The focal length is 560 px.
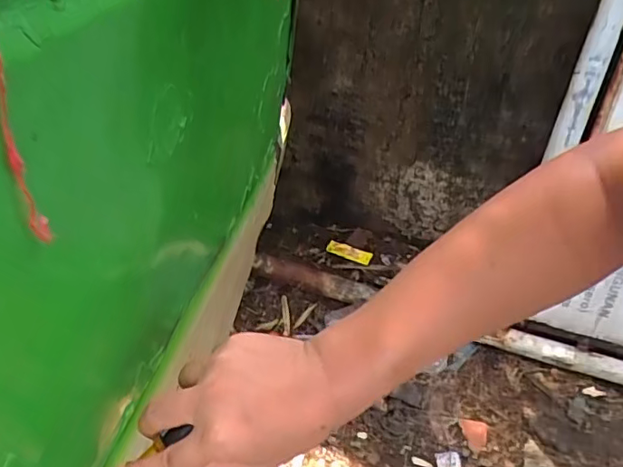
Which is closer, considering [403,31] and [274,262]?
[403,31]

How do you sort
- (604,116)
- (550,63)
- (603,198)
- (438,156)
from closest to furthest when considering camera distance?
(603,198) → (604,116) → (550,63) → (438,156)

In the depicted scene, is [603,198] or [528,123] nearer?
[603,198]

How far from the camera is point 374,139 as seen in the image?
1.437 metres

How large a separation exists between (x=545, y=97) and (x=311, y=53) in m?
0.562

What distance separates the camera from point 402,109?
4.436 ft

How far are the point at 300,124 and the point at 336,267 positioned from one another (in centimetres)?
38.9

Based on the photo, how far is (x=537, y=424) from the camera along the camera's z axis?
1182 millimetres

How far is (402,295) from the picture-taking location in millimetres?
340

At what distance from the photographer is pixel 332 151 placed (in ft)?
4.942

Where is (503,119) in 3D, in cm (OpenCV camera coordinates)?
(45.9, -27.3, 133.7)

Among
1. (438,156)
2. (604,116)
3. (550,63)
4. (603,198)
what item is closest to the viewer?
(603,198)

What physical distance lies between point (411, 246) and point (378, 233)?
0.096 meters

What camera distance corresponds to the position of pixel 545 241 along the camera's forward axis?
32.7cm

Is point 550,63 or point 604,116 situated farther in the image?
point 550,63

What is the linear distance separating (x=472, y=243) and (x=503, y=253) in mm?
19

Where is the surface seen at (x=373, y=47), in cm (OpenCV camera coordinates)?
(14.5, -43.6, 130.6)

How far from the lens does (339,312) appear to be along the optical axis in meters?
1.372

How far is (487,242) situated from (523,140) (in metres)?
1.137

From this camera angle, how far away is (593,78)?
109.6cm

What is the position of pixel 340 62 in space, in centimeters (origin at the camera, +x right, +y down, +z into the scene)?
(6.9, -41.3, 134.8)

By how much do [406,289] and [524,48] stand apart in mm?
1113

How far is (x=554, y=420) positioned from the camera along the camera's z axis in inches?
47.00
